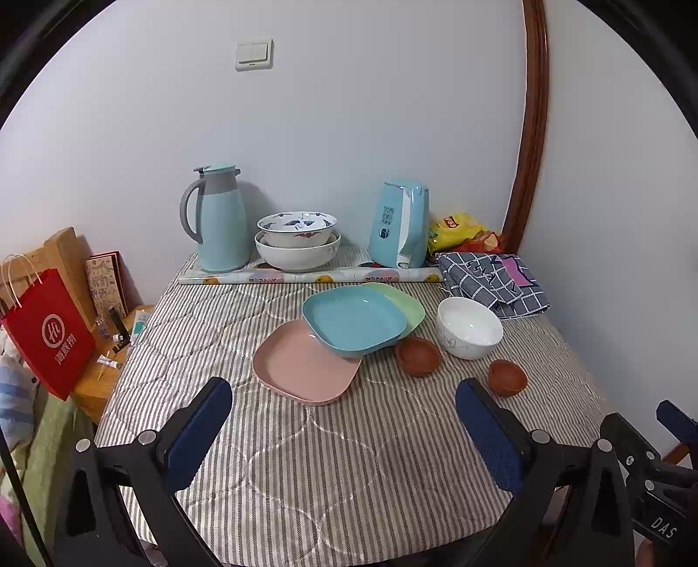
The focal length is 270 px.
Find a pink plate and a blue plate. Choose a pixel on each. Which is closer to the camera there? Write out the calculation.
Pink plate: at (292, 363), depth ≈ 38.3 cm
Blue plate: at (352, 319), depth ≈ 42.5 cm
Depths: 38.3 < 42.5
Closer: pink plate
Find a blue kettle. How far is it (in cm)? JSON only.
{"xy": [401, 223], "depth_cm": 56.4}
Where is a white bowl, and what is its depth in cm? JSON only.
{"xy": [469, 329], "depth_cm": 44.6}
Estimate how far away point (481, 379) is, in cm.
38.0
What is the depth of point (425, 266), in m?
0.652
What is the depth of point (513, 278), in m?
0.562
